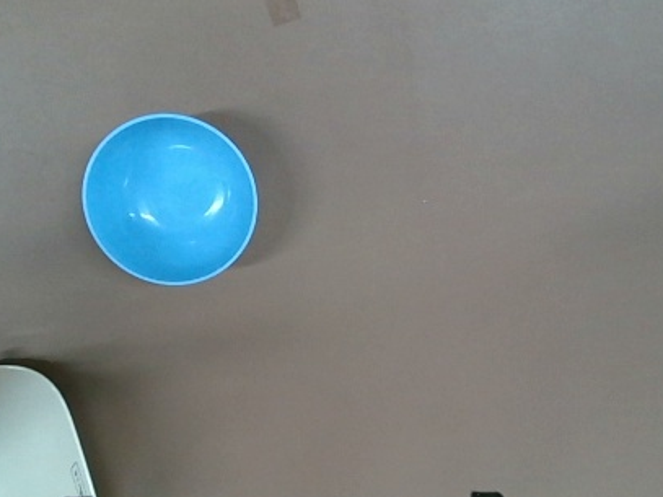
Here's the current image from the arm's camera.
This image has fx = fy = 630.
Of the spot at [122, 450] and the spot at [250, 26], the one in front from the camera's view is the spot at [250, 26].
